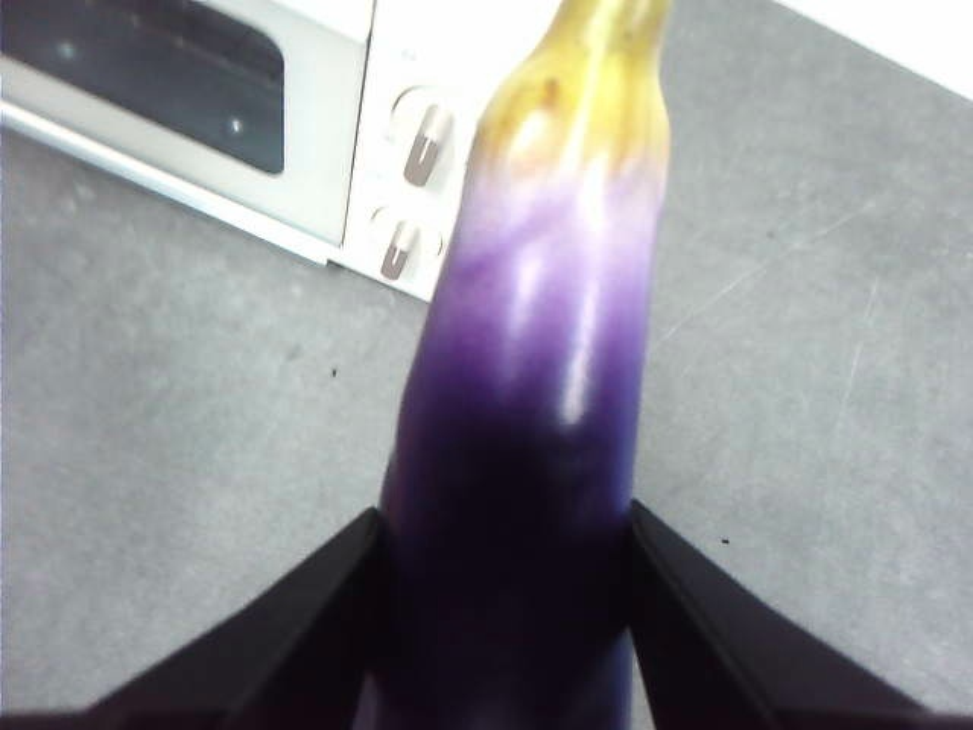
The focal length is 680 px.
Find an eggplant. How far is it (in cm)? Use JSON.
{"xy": [535, 342], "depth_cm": 9.5}
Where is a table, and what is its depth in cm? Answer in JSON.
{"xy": [154, 396], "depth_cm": 35.4}
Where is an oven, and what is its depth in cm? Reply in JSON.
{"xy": [327, 128], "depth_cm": 30.1}
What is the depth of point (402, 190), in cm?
31.3
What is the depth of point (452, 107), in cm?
26.1
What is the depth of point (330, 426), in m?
0.374
